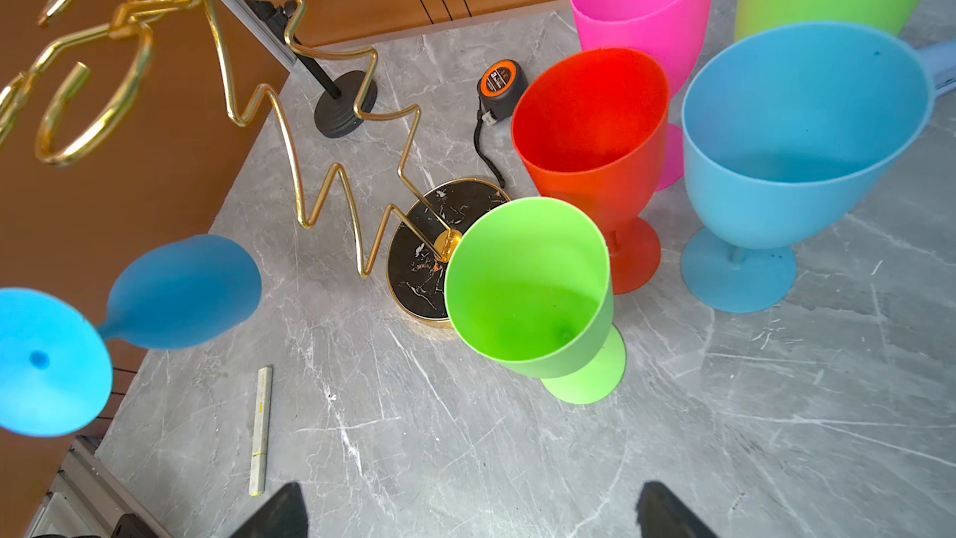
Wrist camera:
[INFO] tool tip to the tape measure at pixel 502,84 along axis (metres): 0.421
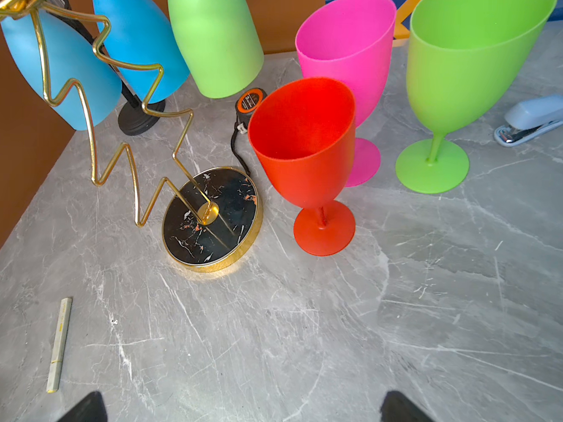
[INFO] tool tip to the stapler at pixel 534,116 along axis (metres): 0.251
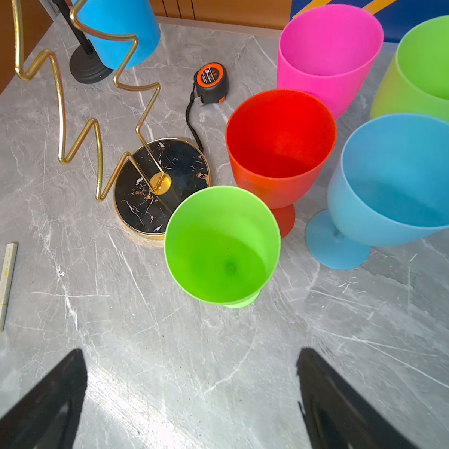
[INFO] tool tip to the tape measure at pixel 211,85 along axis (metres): 0.389
